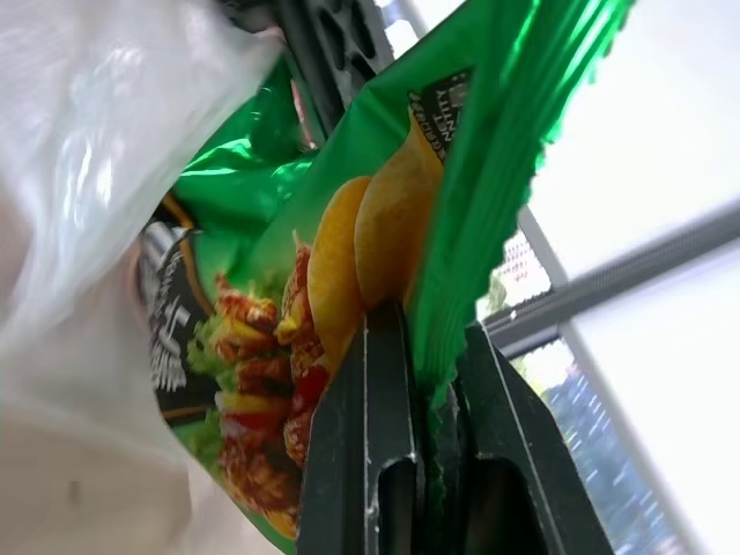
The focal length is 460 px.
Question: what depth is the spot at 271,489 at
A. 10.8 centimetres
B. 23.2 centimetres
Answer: A

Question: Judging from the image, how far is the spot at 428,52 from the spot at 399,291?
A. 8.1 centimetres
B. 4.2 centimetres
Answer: B

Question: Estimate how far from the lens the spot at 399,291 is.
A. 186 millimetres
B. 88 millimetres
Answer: B

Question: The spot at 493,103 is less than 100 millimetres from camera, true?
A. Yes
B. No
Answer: A

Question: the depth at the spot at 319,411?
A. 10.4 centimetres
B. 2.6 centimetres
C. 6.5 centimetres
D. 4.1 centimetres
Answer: C

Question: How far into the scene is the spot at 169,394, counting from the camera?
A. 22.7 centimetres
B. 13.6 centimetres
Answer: B

